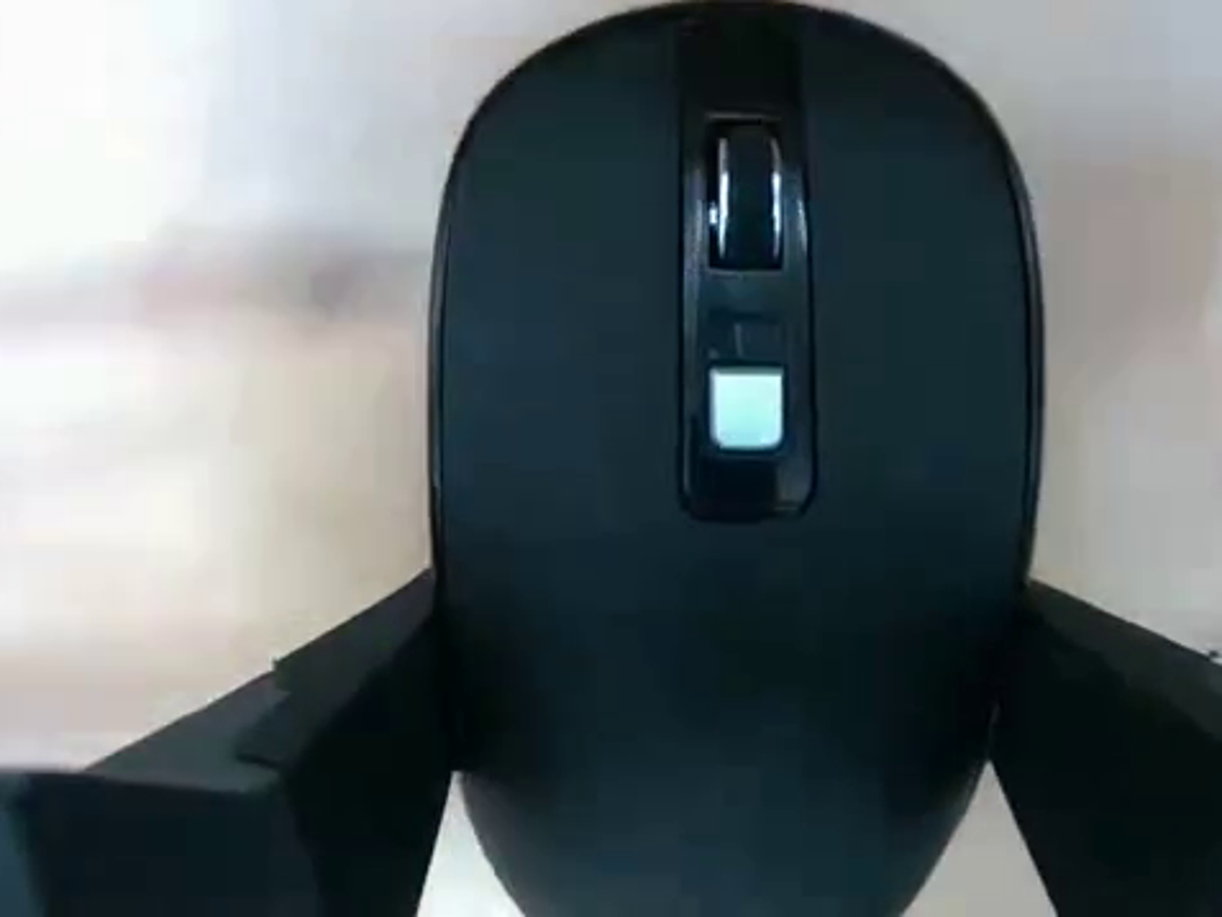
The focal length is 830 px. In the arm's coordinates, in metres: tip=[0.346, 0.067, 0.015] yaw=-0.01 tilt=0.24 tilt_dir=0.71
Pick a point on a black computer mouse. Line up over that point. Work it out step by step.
Black computer mouse: at (731, 508)
Where the gripper would land: (720, 608)
Error right in the image ≈ -0.004 m
Error up in the image ≈ 0.019 m
Image right, in the arm's axes = (cos(yaw), sin(yaw)) = (cos(-0.01), sin(-0.01)) = (1.000, -0.010)
Image up, in the arm's axes = (-sin(yaw), cos(yaw)) = (0.010, 1.000)
Move = error right × image right + error up × image up = -0.004 × (1.000, -0.010) + 0.019 × (0.010, 1.000) = (-0.004, 0.019) m
Goal = tip + move = (0.346, 0.067) + (-0.004, 0.019) = (0.342, 0.086) m
Distance to move = √((-0.004)² + 0.019²) = 0.019 m
Lined up before moving (within 0.02 m)? 0.019 < 0.02, so yes
